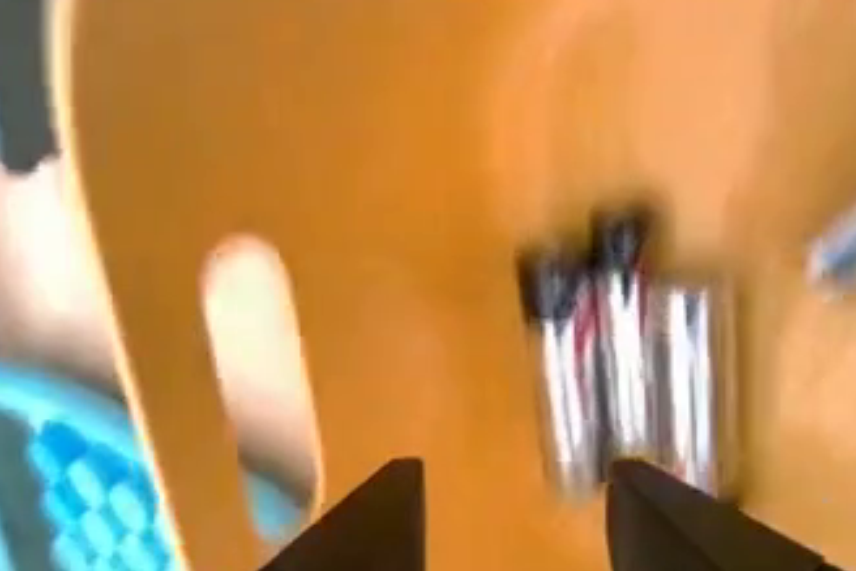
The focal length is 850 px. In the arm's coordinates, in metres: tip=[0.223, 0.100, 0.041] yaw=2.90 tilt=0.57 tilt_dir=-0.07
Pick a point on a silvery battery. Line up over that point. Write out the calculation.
Silvery battery: pixel (559, 311)
Spot straight below the gripper: (664, 362)
Error right in the image ≈ -0.019 m
Error up in the image ≈ 0.007 m
Image right, in the arm's axes = (cos(yaw), sin(yaw)) = (cos(2.90), sin(2.90)) = (-0.971, 0.239)
Image up, in the arm's axes = (-sin(yaw), cos(yaw)) = (-0.239, -0.971)
Move = error right × image right + error up × image up = -0.019 × (-0.971, 0.239) + 0.007 × (-0.239, -0.971) = (0.017, -0.011) m
New position = tip + move = (0.223, 0.100) + (0.017, -0.011) = (0.240, 0.089) m
Length of the move = √(0.017² + (-0.011)²) = 0.02025 m
Lined up to begin with (within 0.02 m)? 0.02025 ≥ 0.02, so no
